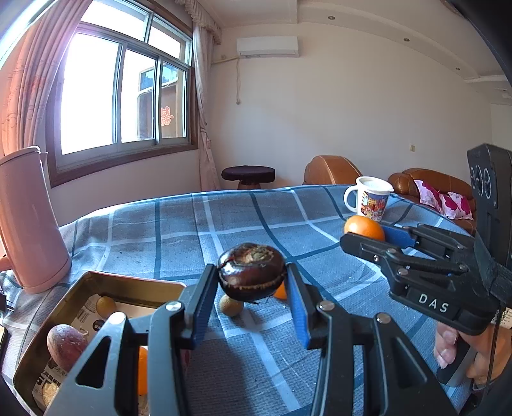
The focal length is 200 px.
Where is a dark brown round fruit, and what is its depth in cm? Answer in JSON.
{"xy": [252, 272], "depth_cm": 10.3}
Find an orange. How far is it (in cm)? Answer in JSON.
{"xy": [364, 228], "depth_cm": 14.4}
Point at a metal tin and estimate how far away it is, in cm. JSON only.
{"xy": [134, 283], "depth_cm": 18.0}
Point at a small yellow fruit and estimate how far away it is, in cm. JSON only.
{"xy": [106, 306], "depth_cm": 16.2}
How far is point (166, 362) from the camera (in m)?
0.046
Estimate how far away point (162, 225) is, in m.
0.343
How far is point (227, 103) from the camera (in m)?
2.216
